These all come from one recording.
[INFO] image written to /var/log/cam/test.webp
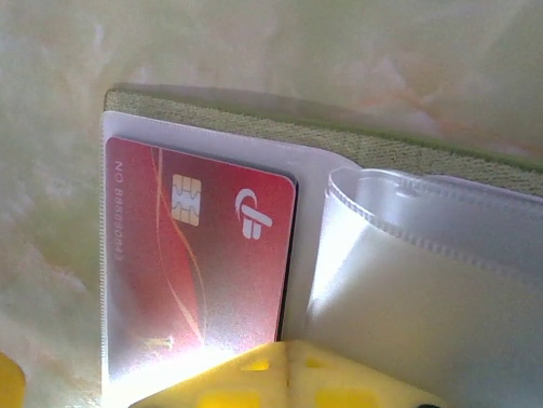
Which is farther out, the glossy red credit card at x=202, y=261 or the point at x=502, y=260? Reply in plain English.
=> Of the glossy red credit card at x=202, y=261 and the point at x=502, y=260, the camera is farther from the glossy red credit card at x=202, y=261.
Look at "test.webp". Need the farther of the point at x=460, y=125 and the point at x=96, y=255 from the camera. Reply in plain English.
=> Of the point at x=460, y=125 and the point at x=96, y=255, the more distant from the viewpoint is the point at x=96, y=255.
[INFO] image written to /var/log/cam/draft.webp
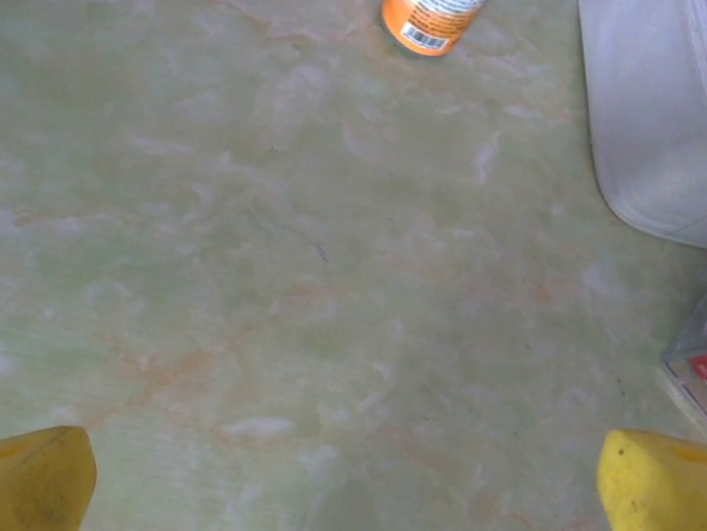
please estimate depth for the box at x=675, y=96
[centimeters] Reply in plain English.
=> The z-distance from the camera to the box at x=675, y=96 is 28.6 cm.
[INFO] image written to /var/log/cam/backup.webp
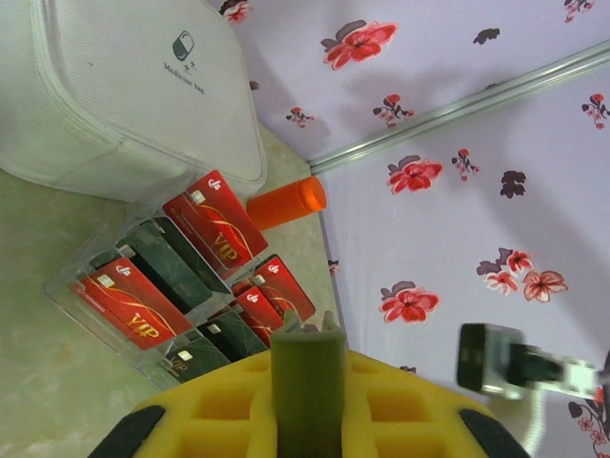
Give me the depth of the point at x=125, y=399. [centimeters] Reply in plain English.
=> The point at x=125, y=399 lies at roughly 29.9 cm from the camera.
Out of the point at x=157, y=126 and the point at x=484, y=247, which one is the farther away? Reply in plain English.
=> Out of the point at x=157, y=126 and the point at x=484, y=247, the one further from the camera is the point at x=484, y=247.
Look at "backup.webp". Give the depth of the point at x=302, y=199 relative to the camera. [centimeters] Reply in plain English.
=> From the lens, the point at x=302, y=199 is about 52.3 cm away.
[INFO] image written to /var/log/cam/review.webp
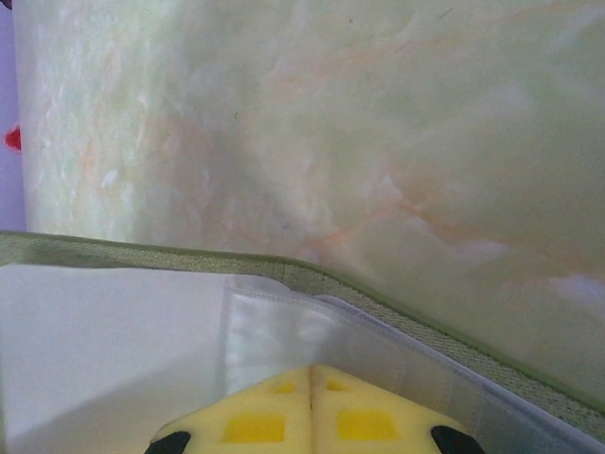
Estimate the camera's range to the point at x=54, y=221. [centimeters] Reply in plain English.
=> As far as I can tell, the point at x=54, y=221 is 33.9 cm from the camera.
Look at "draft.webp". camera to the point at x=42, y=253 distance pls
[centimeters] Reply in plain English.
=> Seen from the camera, the point at x=42, y=253 lies at a depth of 21.4 cm.
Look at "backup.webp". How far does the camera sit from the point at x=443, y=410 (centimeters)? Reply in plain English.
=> The point at x=443, y=410 has a depth from the camera of 6.1 cm.
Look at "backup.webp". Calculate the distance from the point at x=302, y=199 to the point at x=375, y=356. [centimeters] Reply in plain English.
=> The distance of the point at x=302, y=199 from the point at x=375, y=356 is about 41.6 cm.
